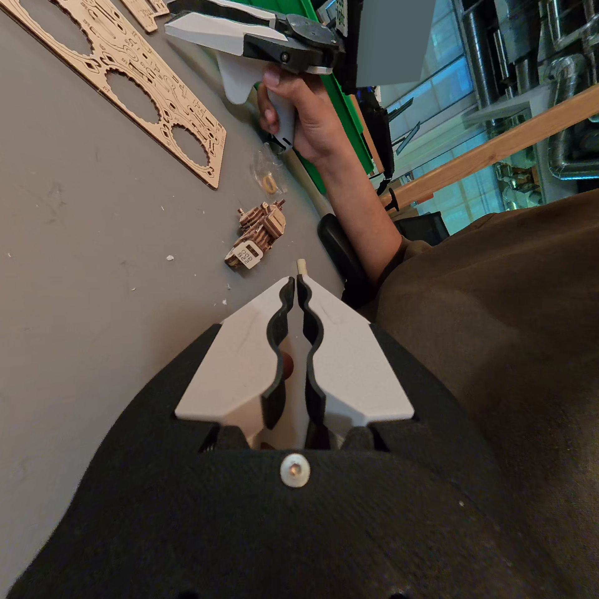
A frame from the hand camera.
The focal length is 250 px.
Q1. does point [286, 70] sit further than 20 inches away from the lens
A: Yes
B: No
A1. B

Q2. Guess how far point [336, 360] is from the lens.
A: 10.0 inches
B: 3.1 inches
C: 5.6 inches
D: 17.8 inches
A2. B

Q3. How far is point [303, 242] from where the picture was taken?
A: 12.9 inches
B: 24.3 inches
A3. A

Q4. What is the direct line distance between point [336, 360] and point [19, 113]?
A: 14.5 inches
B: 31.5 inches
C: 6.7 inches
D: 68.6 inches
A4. C

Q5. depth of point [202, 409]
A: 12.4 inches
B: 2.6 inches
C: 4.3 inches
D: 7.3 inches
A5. B

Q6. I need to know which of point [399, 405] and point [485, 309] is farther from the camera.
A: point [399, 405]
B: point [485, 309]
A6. B

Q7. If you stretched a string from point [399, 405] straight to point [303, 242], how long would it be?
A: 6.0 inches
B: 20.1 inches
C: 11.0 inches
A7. C

